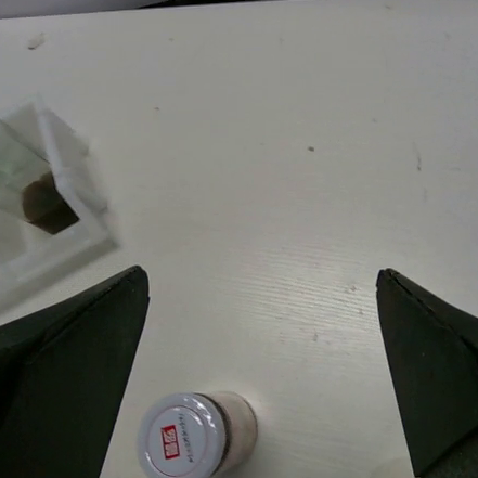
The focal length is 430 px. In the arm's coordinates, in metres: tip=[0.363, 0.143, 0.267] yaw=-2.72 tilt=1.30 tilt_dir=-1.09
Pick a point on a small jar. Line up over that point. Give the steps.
Small jar: pixel (196, 436)
Going straight down, the gripper lands at: (340, 359)
Offset right in the image ≈ -0.090 m
Offset up in the image ≈ -0.058 m
Image right, in the arm's axes = (cos(yaw), sin(yaw)) = (cos(-2.72), sin(-2.72)) = (-0.912, -0.409)
Image up, in the arm's axes = (-sin(yaw), cos(yaw)) = (0.409, -0.912)
Move = offset right * image right + offset up * image up = -0.090 * (-0.912, -0.409) + (-0.058) * (0.409, -0.912) = (0.058, 0.090) m
New position = tip + move = (0.363, 0.143) + (0.058, 0.090) = (0.421, 0.233) m
Length of the move = sqrt(0.058^2 + 0.090^2) = 0.107 m
Lined up before the move (within 0.02 m)? 0.107 >= 0.02, so no
